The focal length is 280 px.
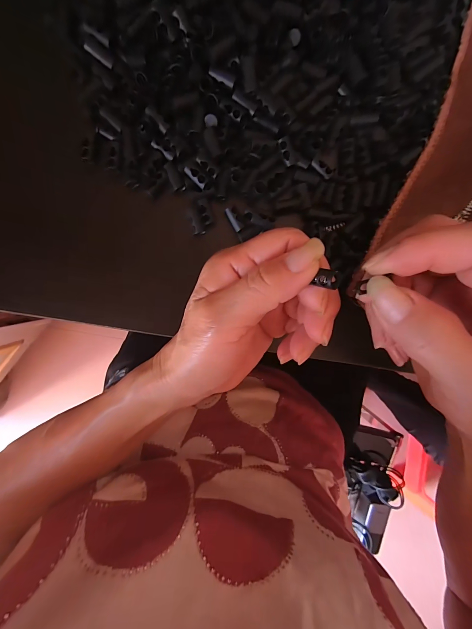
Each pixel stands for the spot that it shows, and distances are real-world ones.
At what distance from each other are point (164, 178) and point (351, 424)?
0.43 m

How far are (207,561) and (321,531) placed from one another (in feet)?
0.29

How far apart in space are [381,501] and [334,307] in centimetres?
73.4

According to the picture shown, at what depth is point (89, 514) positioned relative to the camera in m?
0.20

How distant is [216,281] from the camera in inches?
5.89

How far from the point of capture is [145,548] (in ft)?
0.59

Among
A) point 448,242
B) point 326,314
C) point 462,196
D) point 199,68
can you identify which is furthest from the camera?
point 462,196

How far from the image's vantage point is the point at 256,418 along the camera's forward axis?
1.017 ft

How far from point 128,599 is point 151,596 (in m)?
0.01

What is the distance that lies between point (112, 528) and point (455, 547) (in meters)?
0.26

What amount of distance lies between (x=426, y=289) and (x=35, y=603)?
0.27m

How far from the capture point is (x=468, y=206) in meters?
0.21

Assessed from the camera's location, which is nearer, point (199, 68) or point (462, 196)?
point (199, 68)

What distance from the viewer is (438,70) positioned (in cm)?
19.1

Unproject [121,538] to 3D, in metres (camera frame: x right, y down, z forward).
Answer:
(-0.074, 0.145, 0.183)

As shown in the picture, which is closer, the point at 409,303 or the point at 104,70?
the point at 409,303

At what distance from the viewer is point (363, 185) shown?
0.21 metres

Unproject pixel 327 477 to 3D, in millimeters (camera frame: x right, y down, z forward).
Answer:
(97, 173, 301)

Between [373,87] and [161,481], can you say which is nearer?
[373,87]

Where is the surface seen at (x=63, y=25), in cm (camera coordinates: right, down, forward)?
(-11.3, -19.0, 18.6)

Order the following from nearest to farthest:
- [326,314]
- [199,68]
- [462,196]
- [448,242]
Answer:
[448,242]
[326,314]
[199,68]
[462,196]

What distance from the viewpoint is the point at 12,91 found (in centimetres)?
29.2

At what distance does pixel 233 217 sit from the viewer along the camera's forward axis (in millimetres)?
200
